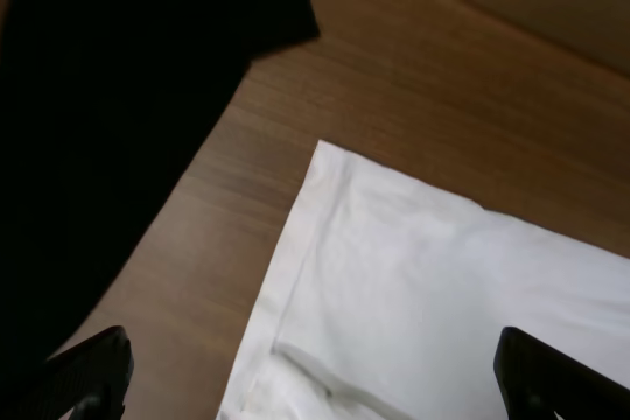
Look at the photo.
Does the black garment at (60, 152) lie left or right of the jaws? Answer in a sentence.
=> Measured against the claw, the black garment at (60, 152) lies left.
I need the distance from the fingertips to the shirt at (445, 291). Answer in mm. Answer in a sentence.
=> The shirt at (445, 291) sits 249 mm from the gripper's fingertips.
The black garment at (60, 152): still ahead of the fingertips after they advance 400 mm in the direction they face? Write 1 for yes and 0 for no.
=> 0
